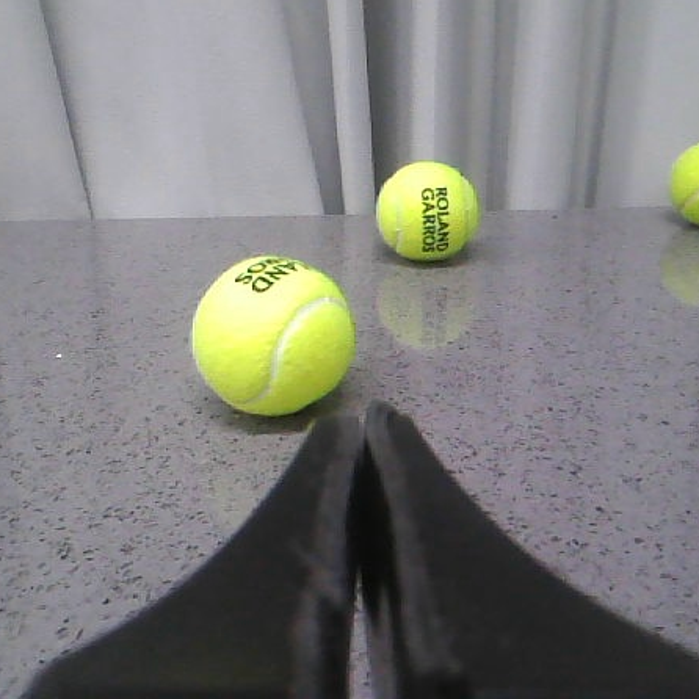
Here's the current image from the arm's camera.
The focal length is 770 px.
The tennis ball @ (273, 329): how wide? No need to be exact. 66 mm
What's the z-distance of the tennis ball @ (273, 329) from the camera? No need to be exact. 301 mm
